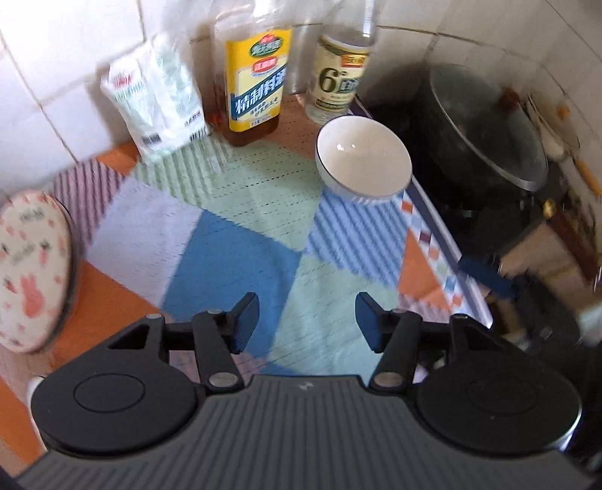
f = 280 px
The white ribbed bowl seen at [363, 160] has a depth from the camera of 0.343 meters.
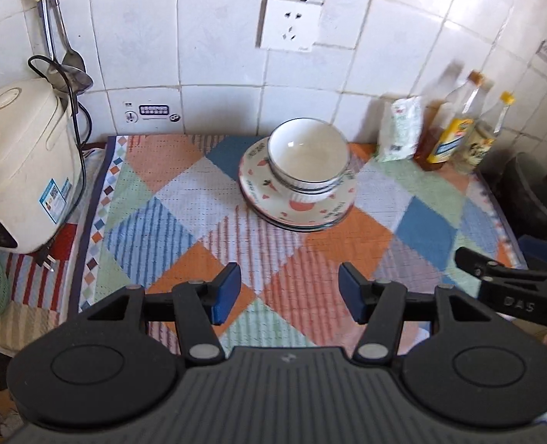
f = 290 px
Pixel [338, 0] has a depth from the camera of 0.340 meters.
